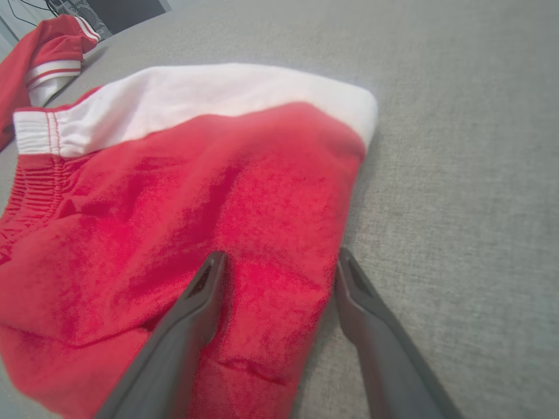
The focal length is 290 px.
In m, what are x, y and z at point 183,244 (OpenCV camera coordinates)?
(-0.035, 0.013, 0.103)

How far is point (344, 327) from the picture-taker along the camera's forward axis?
0.082 meters

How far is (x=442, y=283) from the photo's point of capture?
84 mm

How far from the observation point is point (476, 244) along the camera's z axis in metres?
0.086

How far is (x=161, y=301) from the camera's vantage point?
0.099 m

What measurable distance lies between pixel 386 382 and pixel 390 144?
0.087 m

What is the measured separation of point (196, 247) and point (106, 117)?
0.081m

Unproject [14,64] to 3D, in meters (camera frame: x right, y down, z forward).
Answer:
(-0.305, -0.168, 0.326)

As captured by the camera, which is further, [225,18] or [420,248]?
[225,18]

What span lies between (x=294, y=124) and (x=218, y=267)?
5.6 cm

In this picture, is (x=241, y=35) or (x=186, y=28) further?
(x=186, y=28)

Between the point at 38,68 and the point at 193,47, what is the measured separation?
0.746 feet

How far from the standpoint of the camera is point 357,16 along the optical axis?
17.3cm

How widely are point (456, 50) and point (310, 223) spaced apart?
10.3 centimetres

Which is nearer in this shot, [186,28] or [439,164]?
[439,164]

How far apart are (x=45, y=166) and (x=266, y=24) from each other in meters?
0.171

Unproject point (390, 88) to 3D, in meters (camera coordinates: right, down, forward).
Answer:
(0.048, -0.053, 0.130)

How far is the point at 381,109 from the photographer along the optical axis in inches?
4.97

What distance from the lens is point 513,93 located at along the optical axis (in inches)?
4.16

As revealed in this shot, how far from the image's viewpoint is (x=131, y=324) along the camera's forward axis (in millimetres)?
96

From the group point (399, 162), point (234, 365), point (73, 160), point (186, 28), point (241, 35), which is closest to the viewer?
point (234, 365)

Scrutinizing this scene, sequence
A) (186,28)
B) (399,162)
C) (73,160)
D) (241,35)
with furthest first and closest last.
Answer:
(186,28) > (241,35) > (73,160) > (399,162)

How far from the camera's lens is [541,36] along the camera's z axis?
11.5 cm
